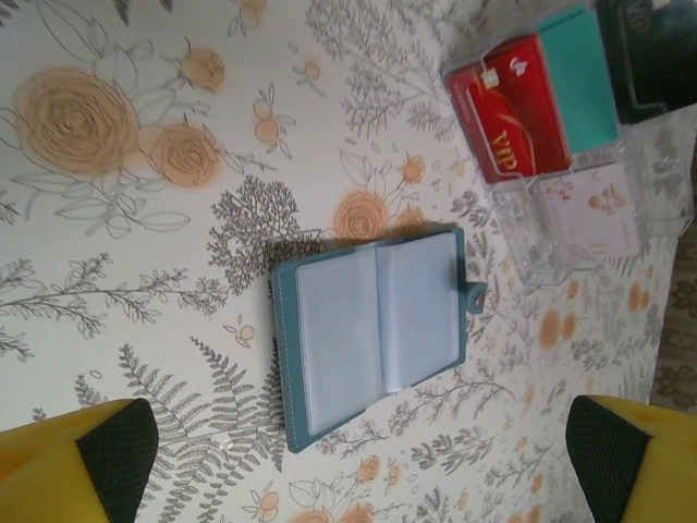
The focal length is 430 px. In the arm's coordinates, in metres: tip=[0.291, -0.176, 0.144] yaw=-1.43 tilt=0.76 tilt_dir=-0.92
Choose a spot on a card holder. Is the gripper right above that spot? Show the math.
Card holder: pixel (371, 315)
Where the gripper would land: (179, 315)
Error right in the picture ≈ 0.109 m
Error up in the picture ≈ -0.015 m
Picture right, in the arm's axes = (cos(yaw), sin(yaw)) = (cos(-1.43), sin(-1.43)) = (0.140, -0.990)
Picture up, in the arm's axes = (-sin(yaw), cos(yaw)) = (0.990, 0.140)
Move = error right * picture right + error up * picture up = 0.109 * (0.140, -0.990) + (-0.015) * (0.990, 0.140) = (0.000, -0.110) m
Goal = tip + move = (0.291, -0.176) + (0.000, -0.110) = (0.291, -0.286) m
Length of the move = sqrt(0.000^2 + (-0.110)^2) = 0.110 m
Lined up (within 0.02 m)? 0.110 >= 0.02, so no
